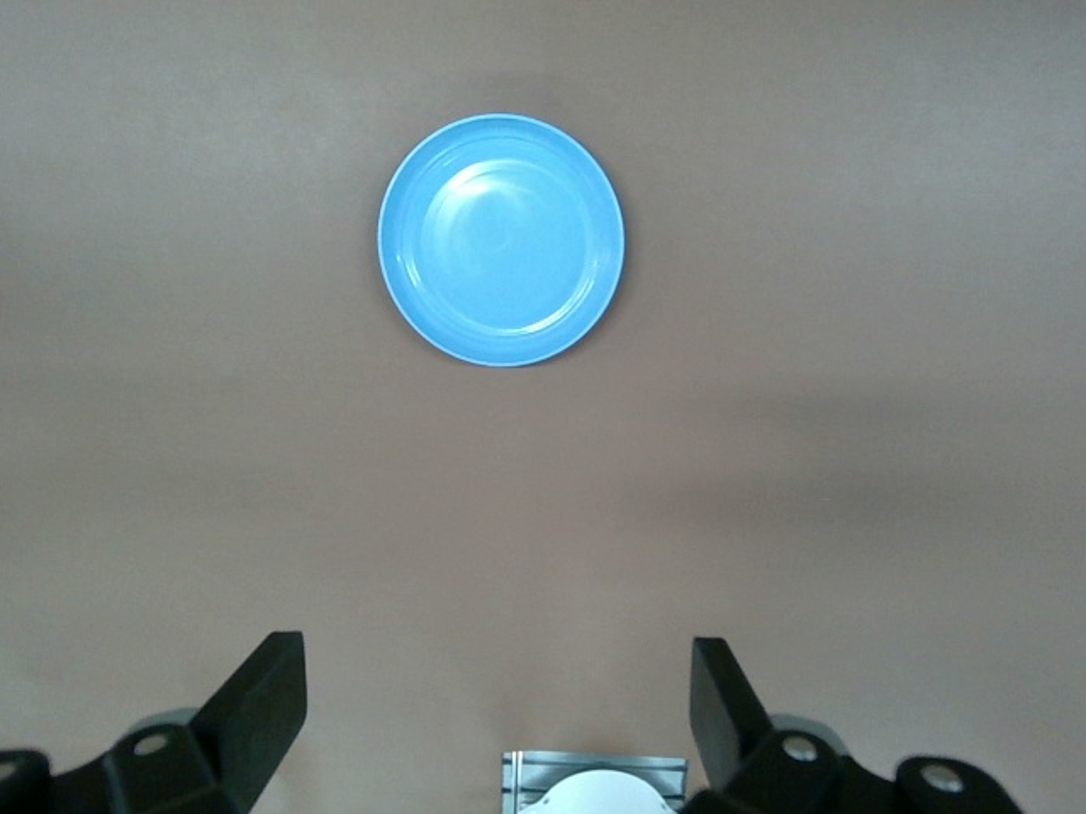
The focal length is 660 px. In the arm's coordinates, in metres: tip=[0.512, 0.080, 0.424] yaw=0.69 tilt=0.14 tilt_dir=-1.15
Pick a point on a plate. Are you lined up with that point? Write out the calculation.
Plate: at (499, 228)
Going straight down, the gripper lands at: (547, 359)
Error right in the picture ≈ -0.037 m
Error up in the picture ≈ 0.111 m
Picture right, in the arm's axes = (cos(yaw), sin(yaw)) = (cos(0.69), sin(0.69)) = (0.771, 0.637)
Picture up, in the arm's axes = (-sin(yaw), cos(yaw)) = (-0.637, 0.771)
Move = error right * picture right + error up * picture up = -0.037 * (0.771, 0.637) + 0.111 * (-0.637, 0.771) = (-0.099, 0.062) m
Target = tip + move = (0.512, 0.080) + (-0.099, 0.062) = (0.413, 0.142) m
Distance to move = sqrt((-0.099)^2 + 0.062^2) = 0.117 m
Lined up (within 0.02 m)? 0.117 >= 0.02, so no
